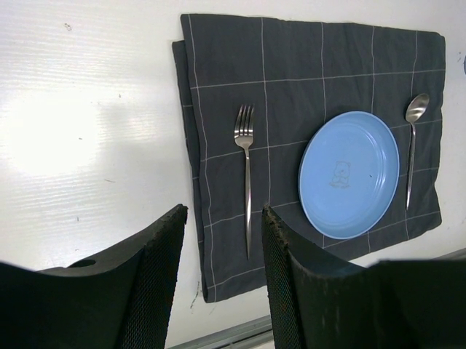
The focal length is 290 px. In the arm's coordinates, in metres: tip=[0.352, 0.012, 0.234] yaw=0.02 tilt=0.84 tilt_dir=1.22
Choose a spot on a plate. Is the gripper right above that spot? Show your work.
Plate: pixel (349, 174)
Going straight down, the gripper lands at: (161, 170)
Error right in the image ~ 0.302 m
Error up in the image ~ -0.015 m
Image right, in the arm's axes = (cos(yaw), sin(yaw)) = (cos(0.02), sin(0.02)) = (1.000, 0.020)
Image up, in the arm's axes = (-sin(yaw), cos(yaw)) = (-0.020, 1.000)
Move = error right * image right + error up * image up = 0.302 * (1.000, 0.020) + (-0.015) * (-0.020, 1.000) = (0.302, -0.009) m
New position = tip + move = (0.352, 0.012) + (0.302, -0.009) = (0.654, 0.003) m
Distance to move = sqrt(0.302**2 + (-0.009)**2) = 0.302 m
Lined up (within 0.02 m)? 0.302 >= 0.02, so no
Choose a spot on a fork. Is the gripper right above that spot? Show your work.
Fork: pixel (246, 171)
Going straight down, the gripper lands at: (161, 170)
Error right in the image ~ 0.113 m
Error up in the image ~ -0.003 m
Image right, in the arm's axes = (cos(yaw), sin(yaw)) = (cos(0.02), sin(0.02)) = (1.000, 0.020)
Image up, in the arm's axes = (-sin(yaw), cos(yaw)) = (-0.020, 1.000)
Move = error right * image right + error up * image up = 0.113 * (1.000, 0.020) + (-0.003) * (-0.020, 1.000) = (0.113, -0.001) m
New position = tip + move = (0.352, 0.012) + (0.113, -0.001) = (0.465, 0.011) m
Distance to move = sqrt(0.113**2 + (-0.001)**2) = 0.113 m
Lined up (within 0.02 m)? 0.113 >= 0.02, so no
